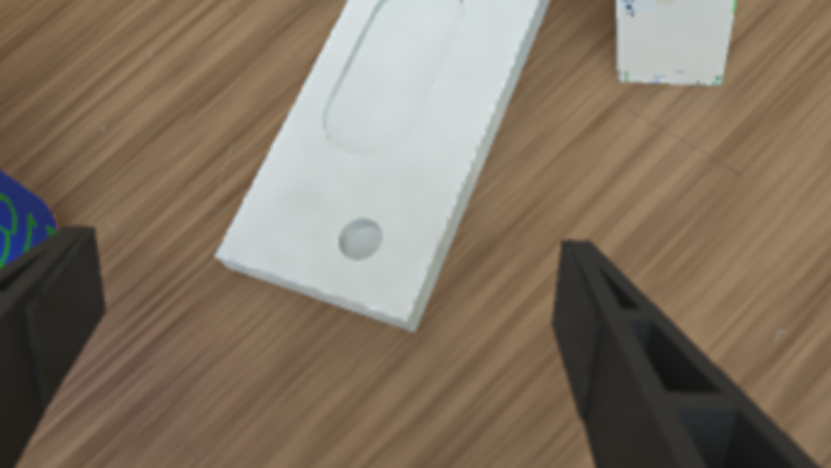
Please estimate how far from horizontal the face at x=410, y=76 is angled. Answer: approx. 0°
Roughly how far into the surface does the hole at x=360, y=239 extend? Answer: approx. 5 mm
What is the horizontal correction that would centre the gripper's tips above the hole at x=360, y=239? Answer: approx. 35 mm
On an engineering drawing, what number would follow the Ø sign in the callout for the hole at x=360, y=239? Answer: approx. 11 mm
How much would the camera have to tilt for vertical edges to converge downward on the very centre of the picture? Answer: approx. 27°
